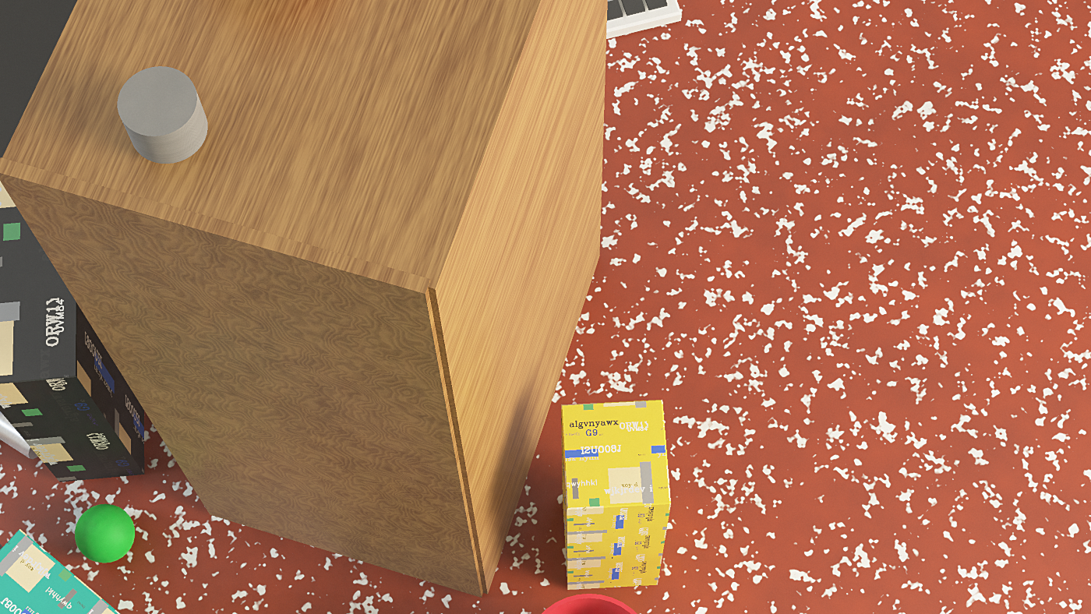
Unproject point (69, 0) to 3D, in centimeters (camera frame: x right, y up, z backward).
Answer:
(-61.1, 39.4, -238.5)

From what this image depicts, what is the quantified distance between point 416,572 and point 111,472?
0.243m

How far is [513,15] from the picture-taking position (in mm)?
896

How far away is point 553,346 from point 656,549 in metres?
0.167

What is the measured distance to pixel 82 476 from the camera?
138.4cm

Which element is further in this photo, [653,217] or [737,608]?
[653,217]

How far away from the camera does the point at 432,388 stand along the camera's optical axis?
95.7 centimetres

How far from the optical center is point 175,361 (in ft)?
3.452

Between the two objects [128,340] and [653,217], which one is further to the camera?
[653,217]

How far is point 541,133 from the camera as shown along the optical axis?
3.319 ft

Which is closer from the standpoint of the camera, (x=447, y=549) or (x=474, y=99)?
(x=474, y=99)

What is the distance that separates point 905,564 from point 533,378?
1.047 feet

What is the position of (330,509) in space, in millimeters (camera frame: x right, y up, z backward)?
(-146, -137, -1255)

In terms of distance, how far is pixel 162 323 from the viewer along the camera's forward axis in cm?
99.7

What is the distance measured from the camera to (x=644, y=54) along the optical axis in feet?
5.018

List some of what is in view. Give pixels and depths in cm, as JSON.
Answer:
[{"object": "box", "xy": [614, 492], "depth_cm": 117.1}, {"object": "ball", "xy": [104, 533], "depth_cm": 133.3}]

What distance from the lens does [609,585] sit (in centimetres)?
134.9

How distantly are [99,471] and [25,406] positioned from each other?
0.146 m
